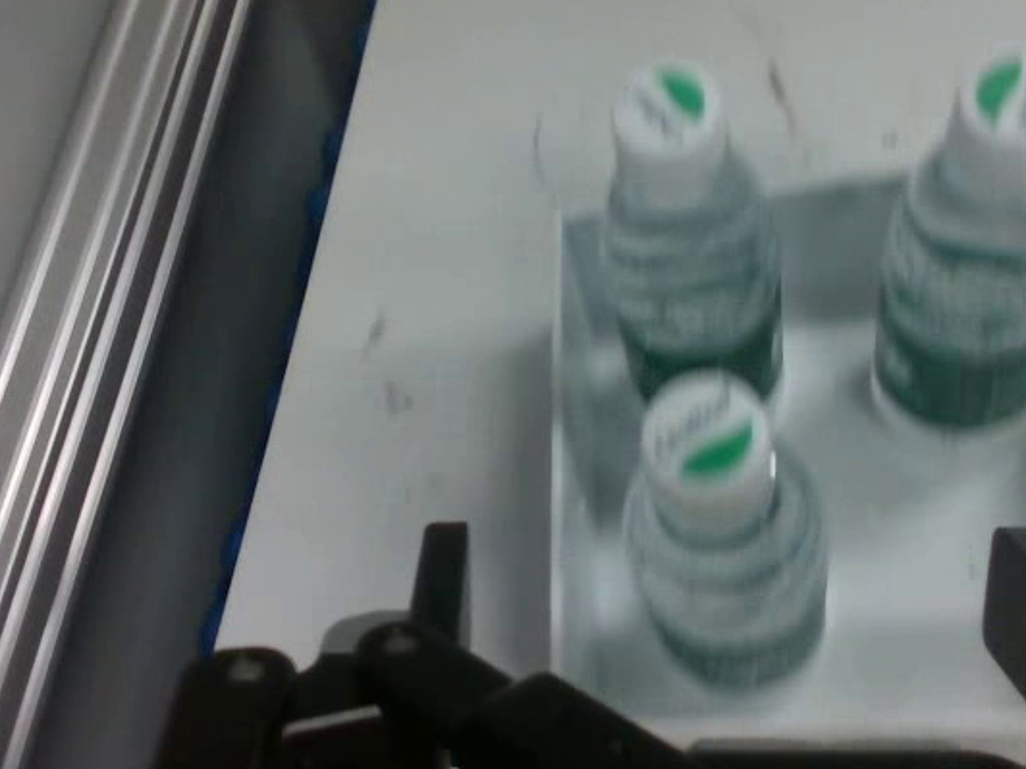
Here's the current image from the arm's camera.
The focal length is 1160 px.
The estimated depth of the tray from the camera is 42 centimetres.
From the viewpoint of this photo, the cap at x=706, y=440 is 28 centimetres away.
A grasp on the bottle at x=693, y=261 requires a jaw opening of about 5 centimetres.
